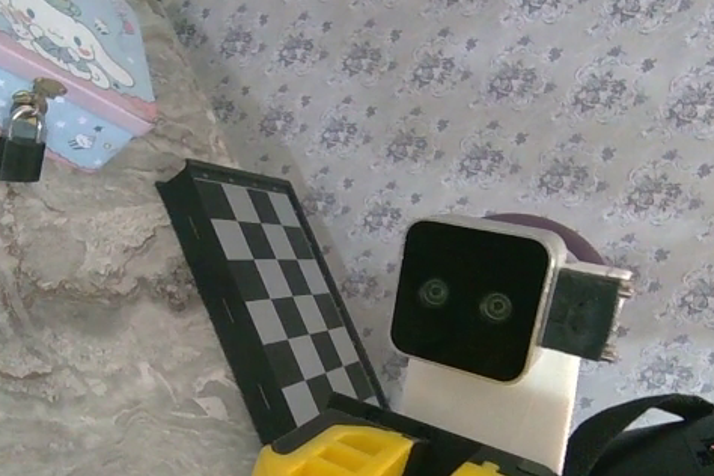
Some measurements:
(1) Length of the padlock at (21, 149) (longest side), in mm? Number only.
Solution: 52
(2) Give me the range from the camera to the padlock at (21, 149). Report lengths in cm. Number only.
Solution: 40.0
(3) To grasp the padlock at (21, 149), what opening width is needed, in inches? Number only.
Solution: 1.1
